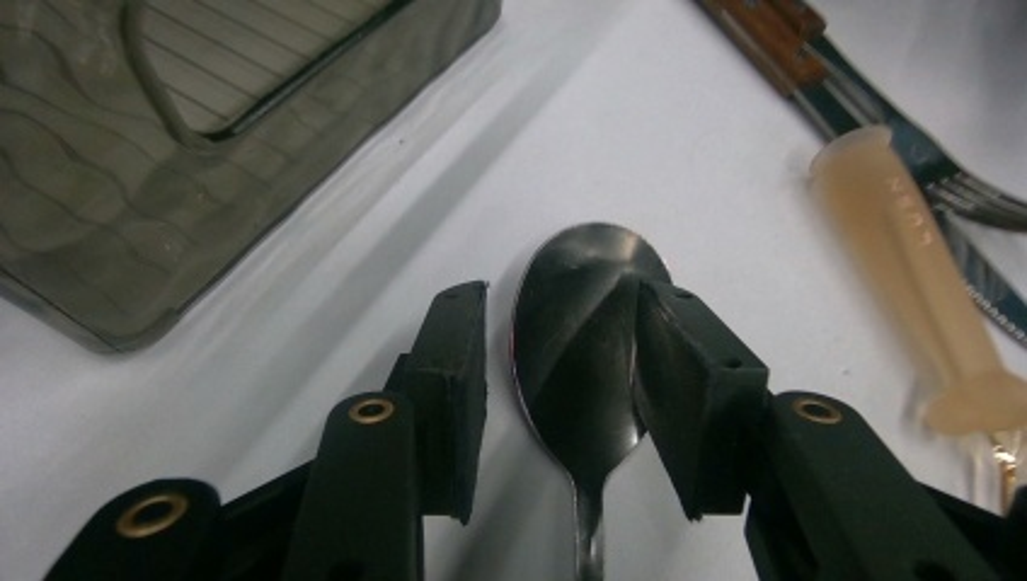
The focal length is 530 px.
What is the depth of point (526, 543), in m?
0.10
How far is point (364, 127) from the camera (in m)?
0.14
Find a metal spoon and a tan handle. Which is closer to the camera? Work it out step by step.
Metal spoon: at (572, 342), depth ≈ 9.9 cm
Tan handle: at (868, 190), depth ≈ 13.5 cm
Depths: 9.9 < 13.5
Closer: metal spoon
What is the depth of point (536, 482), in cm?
10.5
